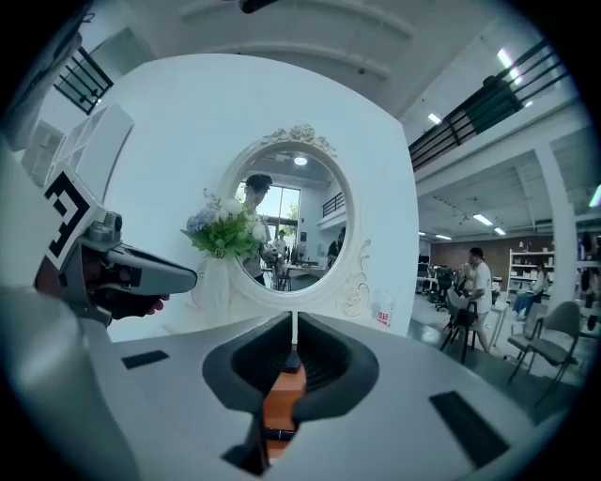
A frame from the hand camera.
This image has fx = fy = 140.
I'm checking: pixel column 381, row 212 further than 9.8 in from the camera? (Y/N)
Y
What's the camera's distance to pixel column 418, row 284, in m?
4.047 m
